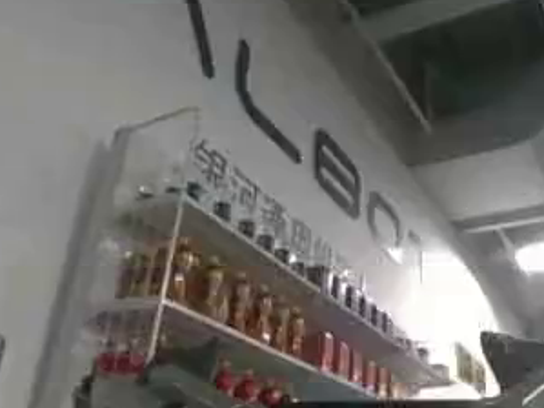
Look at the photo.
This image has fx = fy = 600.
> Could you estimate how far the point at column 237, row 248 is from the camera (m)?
Approx. 2.08m.
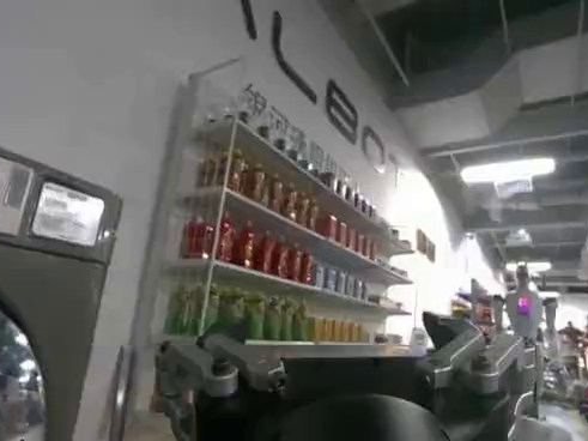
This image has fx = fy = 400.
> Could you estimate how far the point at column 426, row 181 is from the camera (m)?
Approx. 5.76m.
